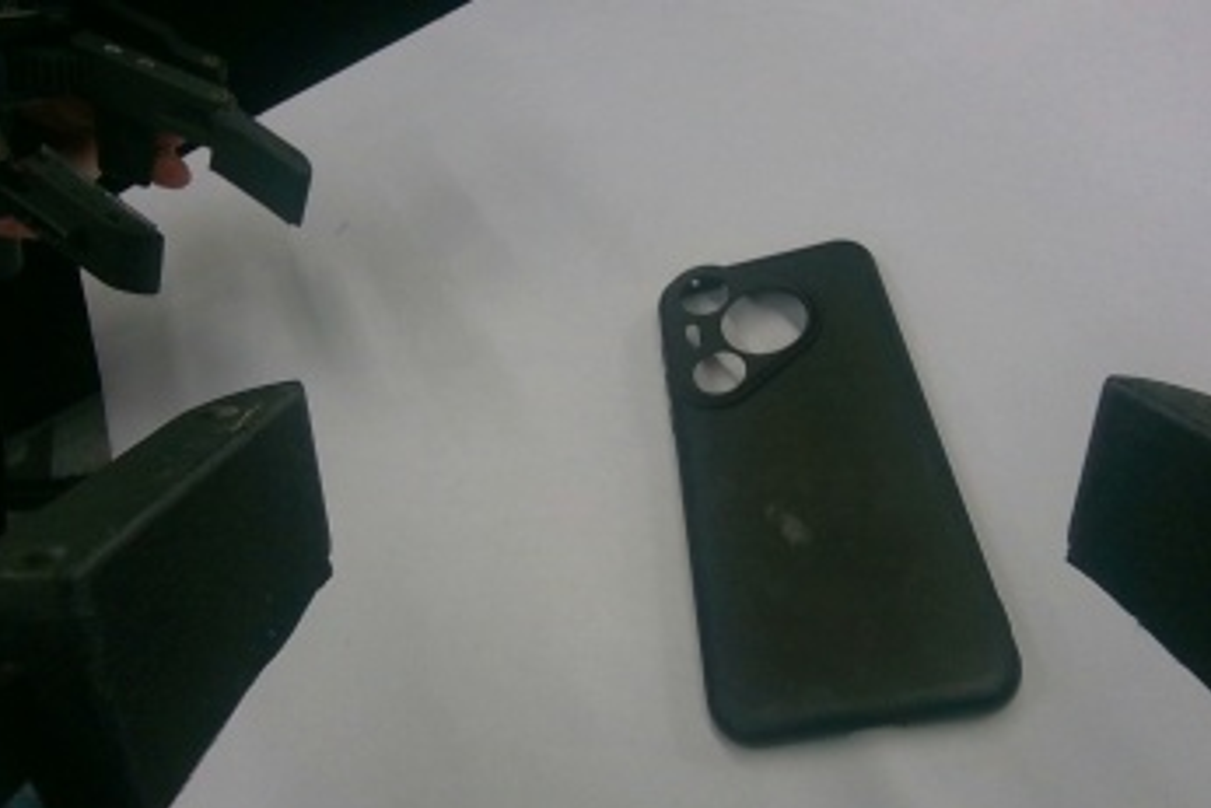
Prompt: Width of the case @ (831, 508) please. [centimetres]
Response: 7.6 centimetres

